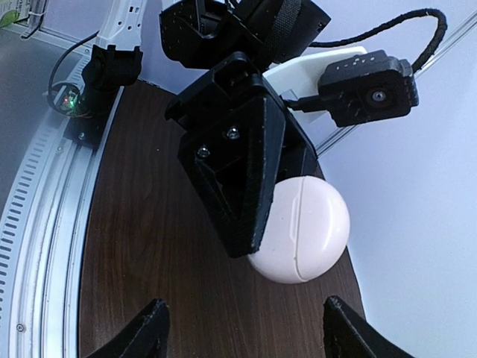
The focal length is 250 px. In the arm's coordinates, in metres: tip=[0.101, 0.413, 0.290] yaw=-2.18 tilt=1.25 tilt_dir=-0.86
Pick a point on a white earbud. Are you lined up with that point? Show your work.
White earbud: at (307, 230)
Where the gripper would land if lowered vertically: (120, 338)
Offset right in the picture ≈ 0.008 m
Offset up in the picture ≈ 0.027 m
Picture right, in the arm's axes = (cos(yaw), sin(yaw)) = (cos(-2.18), sin(-2.18)) = (-0.572, -0.820)
Picture up, in the arm's axes = (-sin(yaw), cos(yaw)) = (0.820, -0.572)
Move = offset right × picture right + offset up × picture up = 0.008 × (-0.572, -0.820) + 0.027 × (0.820, -0.572) = (0.018, -0.022) m
New position = tip + move = (0.101, 0.413) + (0.018, -0.022) = (0.119, 0.391) m
Length of the move = √(0.018² + (-0.022)²) = 0.028 m
Lined up (within 0.02 m)? 0.028 ≥ 0.02, so no
